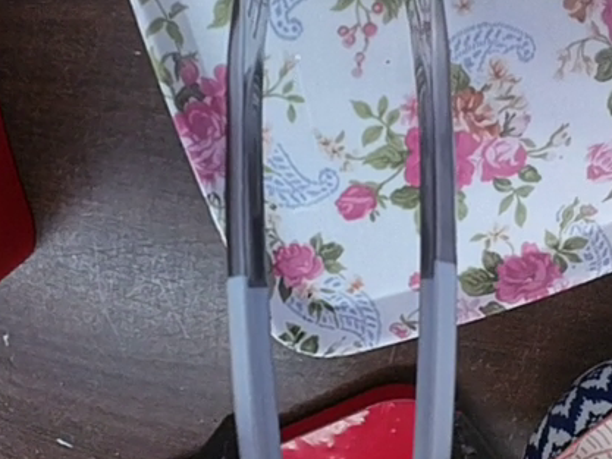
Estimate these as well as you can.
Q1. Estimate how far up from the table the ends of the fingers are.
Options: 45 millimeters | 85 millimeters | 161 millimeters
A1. 85 millimeters

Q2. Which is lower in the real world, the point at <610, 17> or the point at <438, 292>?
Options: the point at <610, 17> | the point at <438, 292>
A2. the point at <610, 17>

